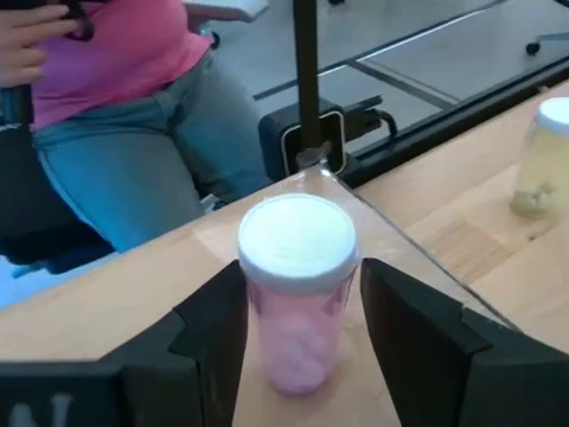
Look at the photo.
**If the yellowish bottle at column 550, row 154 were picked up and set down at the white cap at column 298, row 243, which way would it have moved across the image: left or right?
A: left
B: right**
A: left

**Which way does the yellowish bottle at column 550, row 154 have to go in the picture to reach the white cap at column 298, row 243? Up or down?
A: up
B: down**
B: down

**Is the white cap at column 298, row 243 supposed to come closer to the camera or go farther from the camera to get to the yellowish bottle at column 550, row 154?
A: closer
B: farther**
B: farther

